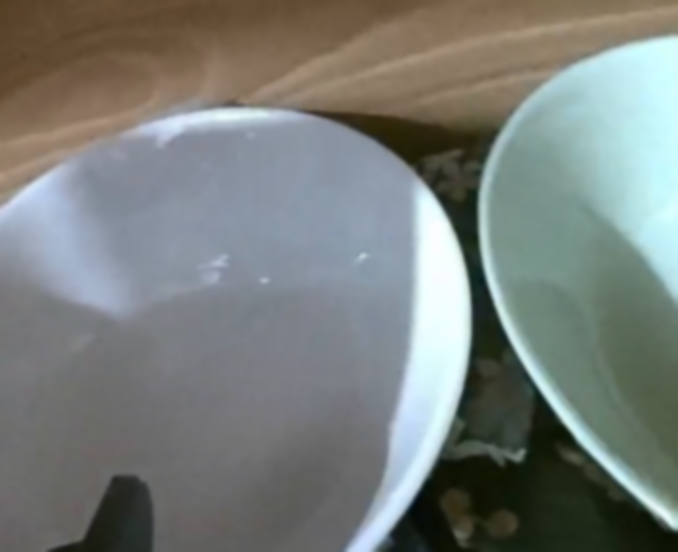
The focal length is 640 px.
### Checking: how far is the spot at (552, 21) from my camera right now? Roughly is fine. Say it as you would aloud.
seven inches

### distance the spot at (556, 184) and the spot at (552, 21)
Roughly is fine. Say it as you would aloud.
two inches

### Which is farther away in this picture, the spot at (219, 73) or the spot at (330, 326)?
the spot at (219, 73)

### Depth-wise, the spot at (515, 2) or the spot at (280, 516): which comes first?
the spot at (280, 516)

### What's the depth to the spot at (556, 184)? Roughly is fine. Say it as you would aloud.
five inches

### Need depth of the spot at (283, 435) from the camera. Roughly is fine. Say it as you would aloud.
six inches

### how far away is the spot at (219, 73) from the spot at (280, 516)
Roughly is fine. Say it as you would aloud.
five inches

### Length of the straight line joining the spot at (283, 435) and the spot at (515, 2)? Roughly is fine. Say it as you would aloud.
five inches

